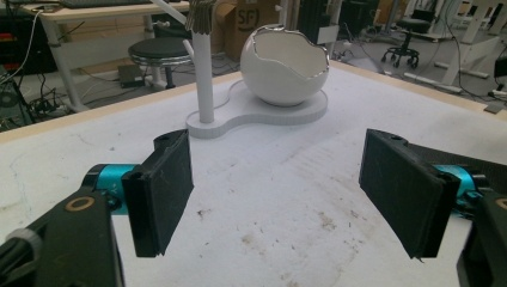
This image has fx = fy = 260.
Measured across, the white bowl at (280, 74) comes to 12 centimeters.
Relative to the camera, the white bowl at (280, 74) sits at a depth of 35 centimeters.
